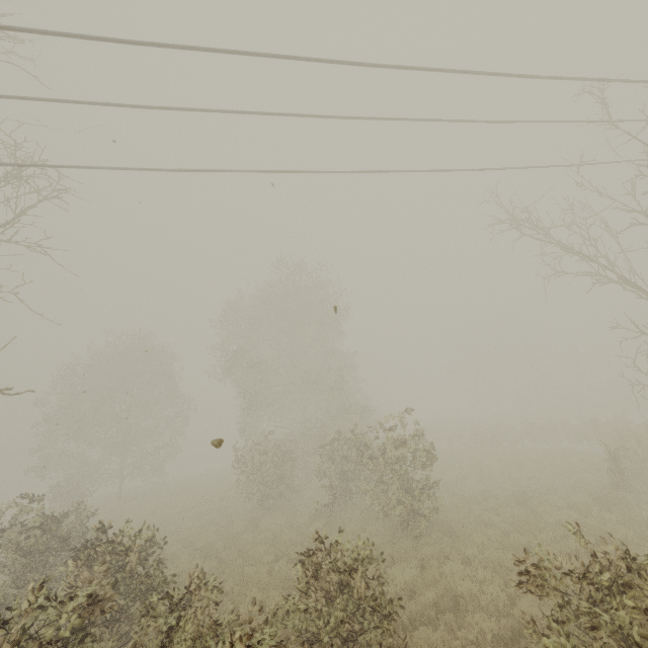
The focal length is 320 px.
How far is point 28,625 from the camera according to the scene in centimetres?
457

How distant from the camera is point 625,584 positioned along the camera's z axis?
401 cm

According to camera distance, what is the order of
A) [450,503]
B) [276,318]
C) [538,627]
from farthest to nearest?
[276,318], [450,503], [538,627]

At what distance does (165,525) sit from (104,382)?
1774 centimetres

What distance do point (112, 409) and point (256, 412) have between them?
13.4 m

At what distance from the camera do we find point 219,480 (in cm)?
3234

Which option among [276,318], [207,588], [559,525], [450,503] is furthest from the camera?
[276,318]

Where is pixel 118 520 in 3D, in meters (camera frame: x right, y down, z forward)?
(-13.46, 12.93, 21.27)

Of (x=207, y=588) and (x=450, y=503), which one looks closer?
(x=207, y=588)

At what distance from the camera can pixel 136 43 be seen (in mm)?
5082

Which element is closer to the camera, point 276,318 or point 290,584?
point 290,584

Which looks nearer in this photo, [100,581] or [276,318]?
[100,581]

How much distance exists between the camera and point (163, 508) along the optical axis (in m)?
21.9

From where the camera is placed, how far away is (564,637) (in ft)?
13.8

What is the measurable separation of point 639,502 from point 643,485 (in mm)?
2022

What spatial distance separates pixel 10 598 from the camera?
8500mm

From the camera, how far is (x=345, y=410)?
24.0 metres

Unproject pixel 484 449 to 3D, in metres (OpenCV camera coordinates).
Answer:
(12.65, 9.86, 25.55)

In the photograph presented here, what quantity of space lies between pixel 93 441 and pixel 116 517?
694 centimetres
